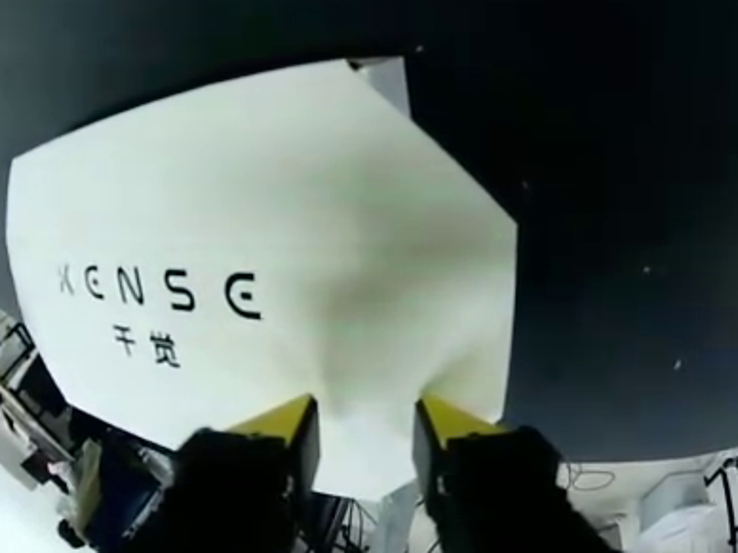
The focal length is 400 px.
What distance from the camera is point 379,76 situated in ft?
0.348

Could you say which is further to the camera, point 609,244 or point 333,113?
point 609,244

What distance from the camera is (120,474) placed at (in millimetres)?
1988

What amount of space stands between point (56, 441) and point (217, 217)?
6.109 ft

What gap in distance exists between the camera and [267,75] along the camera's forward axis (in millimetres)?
95

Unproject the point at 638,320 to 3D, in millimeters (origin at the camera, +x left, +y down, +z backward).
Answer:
(-114, 21, -141)

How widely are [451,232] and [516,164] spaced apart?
0.136ft

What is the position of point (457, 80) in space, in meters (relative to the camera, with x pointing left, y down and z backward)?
(-0.028, -0.061, -0.111)

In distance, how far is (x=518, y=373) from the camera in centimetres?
17.5

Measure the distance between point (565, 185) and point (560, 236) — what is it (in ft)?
0.065

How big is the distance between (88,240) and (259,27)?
0.377 feet

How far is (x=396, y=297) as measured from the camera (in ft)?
0.377

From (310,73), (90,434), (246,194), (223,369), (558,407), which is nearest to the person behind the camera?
(310,73)

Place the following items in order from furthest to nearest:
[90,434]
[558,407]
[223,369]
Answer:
[90,434] > [558,407] > [223,369]

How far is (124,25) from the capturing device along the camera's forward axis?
0.407 feet

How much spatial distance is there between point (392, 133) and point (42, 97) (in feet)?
0.720

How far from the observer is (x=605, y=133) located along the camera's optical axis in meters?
0.106

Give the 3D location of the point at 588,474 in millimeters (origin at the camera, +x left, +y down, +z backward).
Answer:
(-995, 918, -1456)

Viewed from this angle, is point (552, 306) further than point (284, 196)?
Yes

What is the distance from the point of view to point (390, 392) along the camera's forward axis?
0.122m

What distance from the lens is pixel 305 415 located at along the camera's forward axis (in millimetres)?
102

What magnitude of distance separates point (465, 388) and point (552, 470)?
4.4cm
